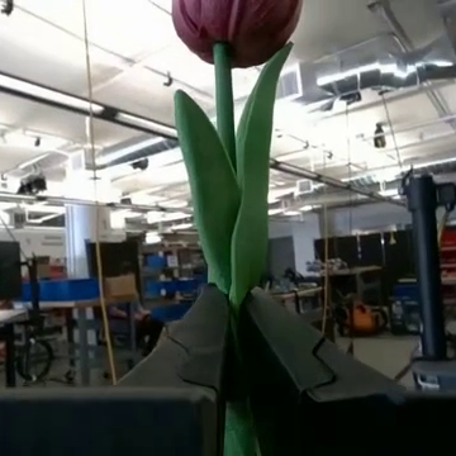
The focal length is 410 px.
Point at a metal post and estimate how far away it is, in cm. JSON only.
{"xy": [423, 203], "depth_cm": 89.7}
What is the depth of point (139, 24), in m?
3.18
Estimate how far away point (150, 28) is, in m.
3.25
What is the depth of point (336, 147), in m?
5.37
